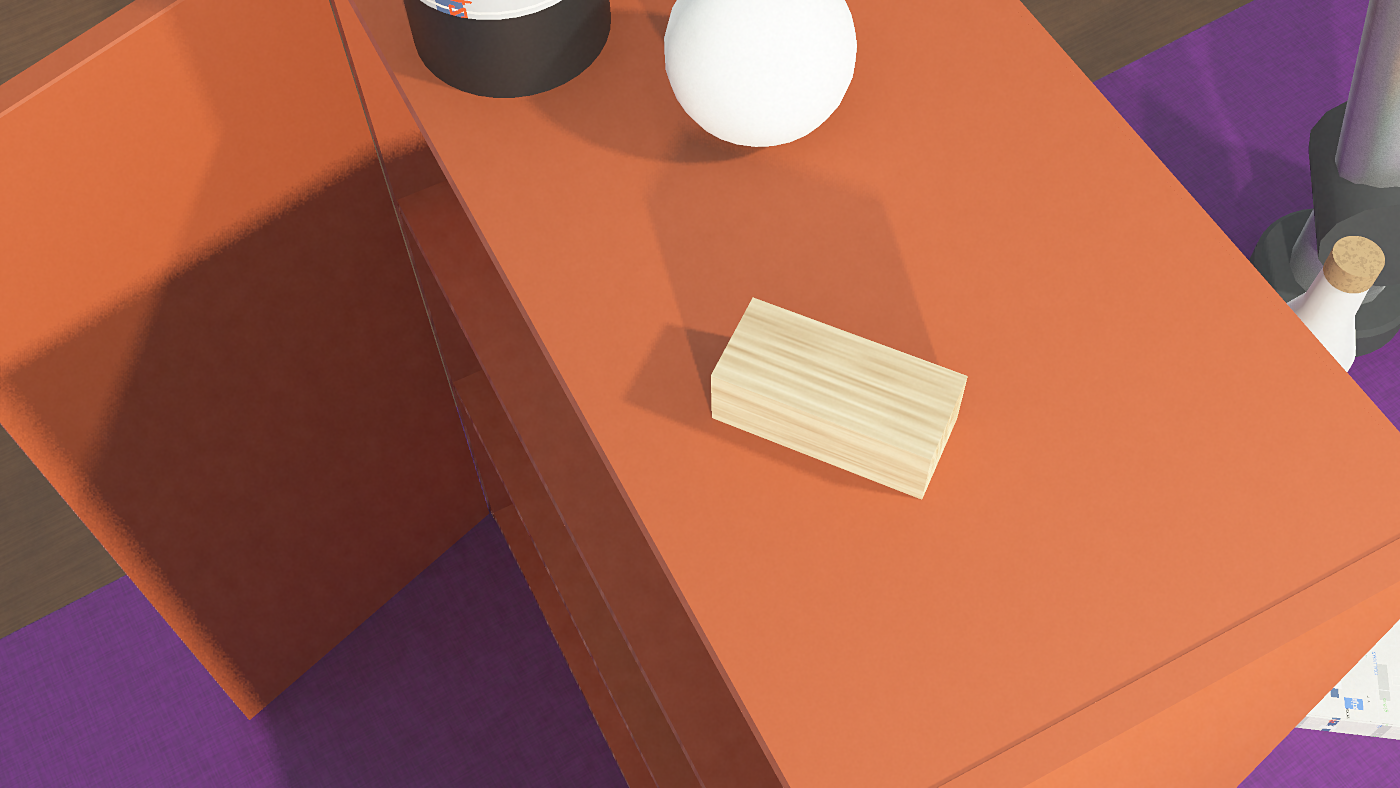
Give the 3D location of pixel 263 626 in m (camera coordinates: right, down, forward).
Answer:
(-0.270, 0.144, 0.932)

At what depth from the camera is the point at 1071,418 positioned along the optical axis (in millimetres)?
484

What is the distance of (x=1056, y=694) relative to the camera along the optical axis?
43.7cm

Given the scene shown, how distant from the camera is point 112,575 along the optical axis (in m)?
1.81

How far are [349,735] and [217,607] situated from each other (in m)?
0.16

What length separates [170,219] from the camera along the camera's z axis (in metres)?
0.66

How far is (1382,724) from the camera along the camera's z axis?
3.140 ft

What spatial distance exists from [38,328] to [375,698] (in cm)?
43.5

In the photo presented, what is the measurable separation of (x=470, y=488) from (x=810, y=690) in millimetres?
615

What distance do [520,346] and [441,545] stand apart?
36.8 cm

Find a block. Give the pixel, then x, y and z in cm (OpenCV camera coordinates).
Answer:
(836,397), at (4.2, 0.1, 46.0)

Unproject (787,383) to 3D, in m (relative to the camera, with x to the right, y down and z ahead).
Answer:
(0.027, -0.003, 0.462)

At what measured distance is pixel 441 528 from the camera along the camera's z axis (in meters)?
1.03

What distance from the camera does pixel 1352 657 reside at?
0.53 meters

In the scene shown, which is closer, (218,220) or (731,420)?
(731,420)

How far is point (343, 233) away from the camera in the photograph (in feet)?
2.47

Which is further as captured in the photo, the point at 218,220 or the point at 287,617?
the point at 287,617

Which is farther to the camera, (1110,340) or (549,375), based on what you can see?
(549,375)
